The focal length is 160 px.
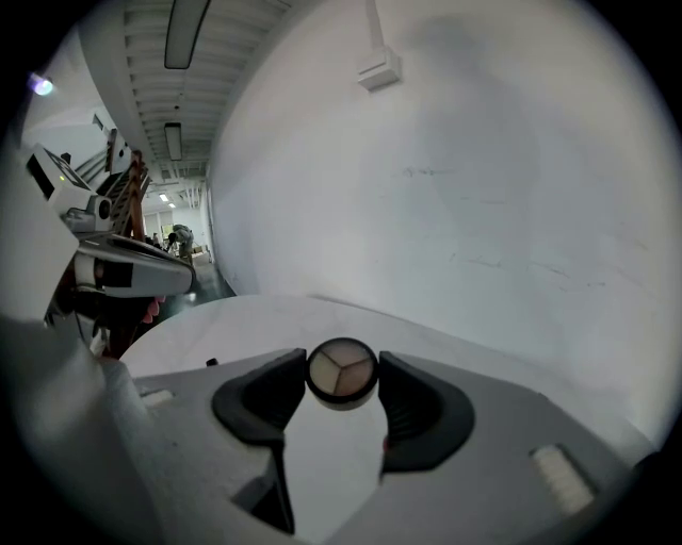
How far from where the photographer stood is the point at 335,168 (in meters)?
0.384

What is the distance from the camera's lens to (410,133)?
0.240 m

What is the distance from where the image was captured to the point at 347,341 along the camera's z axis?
4.22 inches

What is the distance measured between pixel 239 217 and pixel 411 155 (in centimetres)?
124.1

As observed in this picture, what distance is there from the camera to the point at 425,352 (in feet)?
0.838

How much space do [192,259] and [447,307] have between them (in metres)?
4.583

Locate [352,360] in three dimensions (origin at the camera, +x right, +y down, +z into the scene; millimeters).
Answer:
(7, 59, 99)

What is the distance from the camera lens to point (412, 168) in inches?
10.32

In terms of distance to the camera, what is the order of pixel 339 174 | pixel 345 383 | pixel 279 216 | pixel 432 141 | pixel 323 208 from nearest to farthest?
pixel 345 383 → pixel 432 141 → pixel 339 174 → pixel 323 208 → pixel 279 216

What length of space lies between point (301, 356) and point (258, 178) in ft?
3.010

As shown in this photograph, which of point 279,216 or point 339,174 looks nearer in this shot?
point 339,174

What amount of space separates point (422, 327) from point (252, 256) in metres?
1.073

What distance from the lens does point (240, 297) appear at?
0.463 m

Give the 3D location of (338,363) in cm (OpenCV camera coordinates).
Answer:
(-0.2, 6.1, 9.7)

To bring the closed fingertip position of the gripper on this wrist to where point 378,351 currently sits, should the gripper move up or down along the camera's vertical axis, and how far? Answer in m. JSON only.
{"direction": "down", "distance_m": 0.090}

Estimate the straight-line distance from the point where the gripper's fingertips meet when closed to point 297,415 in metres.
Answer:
0.153

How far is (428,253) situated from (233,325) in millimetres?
457

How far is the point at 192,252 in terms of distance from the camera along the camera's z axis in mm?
3071

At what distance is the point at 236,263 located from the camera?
1.466 metres

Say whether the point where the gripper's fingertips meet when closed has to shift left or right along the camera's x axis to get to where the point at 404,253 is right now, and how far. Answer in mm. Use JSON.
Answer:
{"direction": "right", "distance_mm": 137}

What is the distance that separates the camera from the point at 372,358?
99 mm

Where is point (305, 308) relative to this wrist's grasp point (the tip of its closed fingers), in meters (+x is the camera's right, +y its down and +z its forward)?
(-0.091, 0.045, 0.309)

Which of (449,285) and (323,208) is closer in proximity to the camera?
(449,285)

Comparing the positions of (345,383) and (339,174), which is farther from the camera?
(339,174)

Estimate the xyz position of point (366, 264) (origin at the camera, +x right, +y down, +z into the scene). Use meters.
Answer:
(0.059, -0.017, 0.394)

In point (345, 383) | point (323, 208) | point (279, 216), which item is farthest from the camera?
point (279, 216)

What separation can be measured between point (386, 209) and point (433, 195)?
100mm
